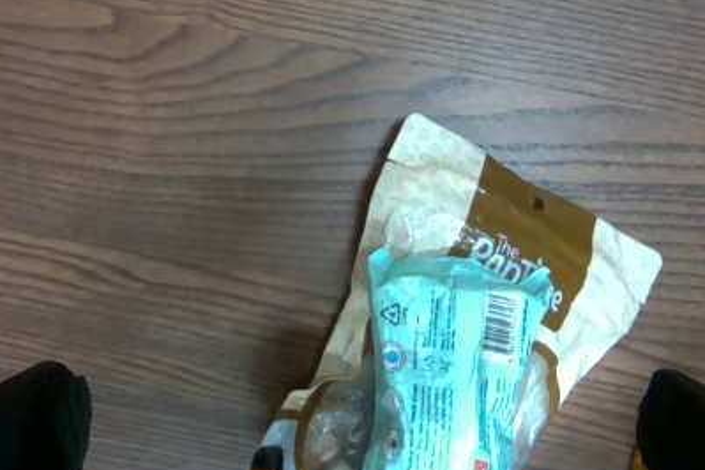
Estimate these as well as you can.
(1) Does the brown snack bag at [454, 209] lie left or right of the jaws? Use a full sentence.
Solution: To bring the tool in line with the brown snack bag at [454, 209], nudge it right.
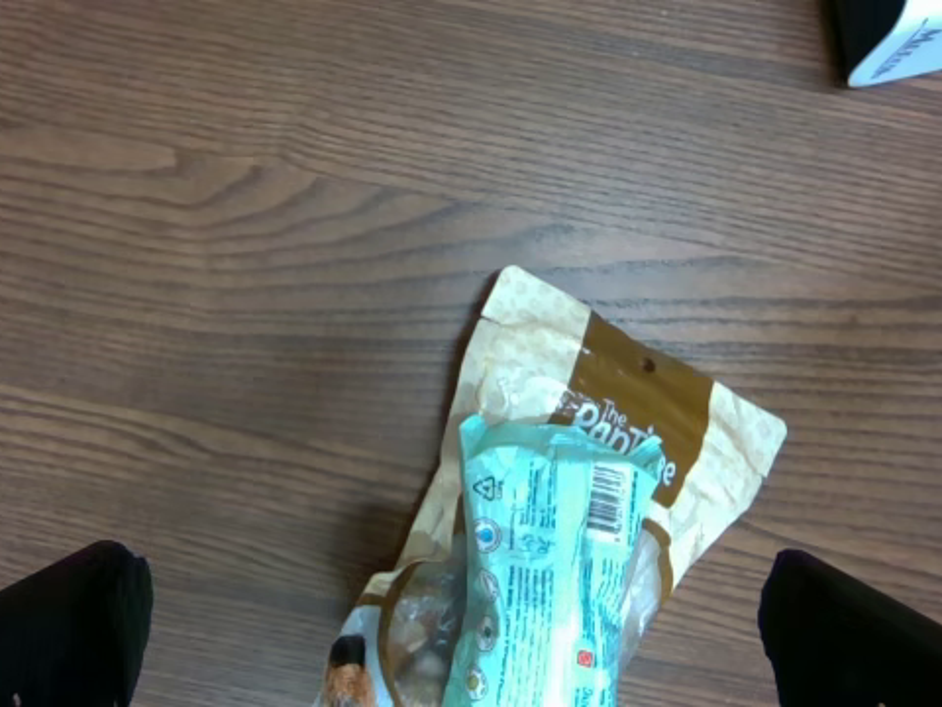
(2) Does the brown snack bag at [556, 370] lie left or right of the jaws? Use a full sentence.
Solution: To bring the tool in line with the brown snack bag at [556, 370], nudge it right.
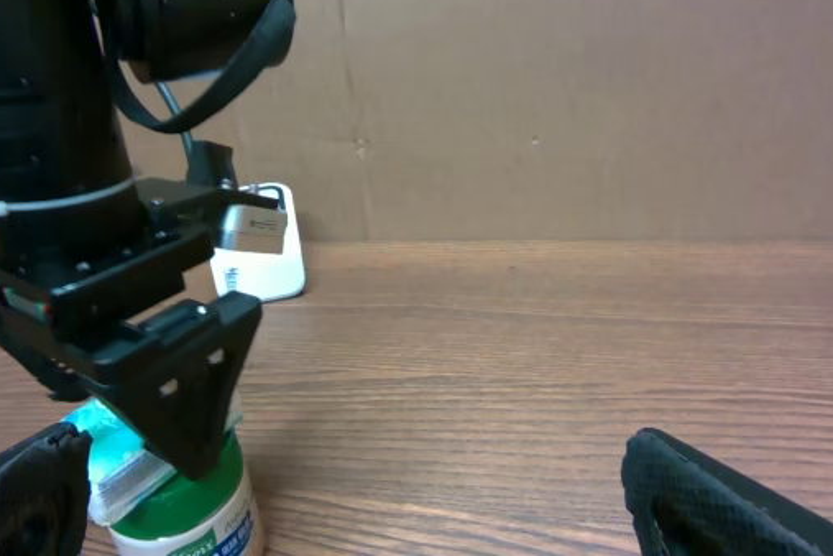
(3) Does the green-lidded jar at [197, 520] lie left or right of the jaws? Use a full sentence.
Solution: To bring the tool in line with the green-lidded jar at [197, 520], nudge it left.
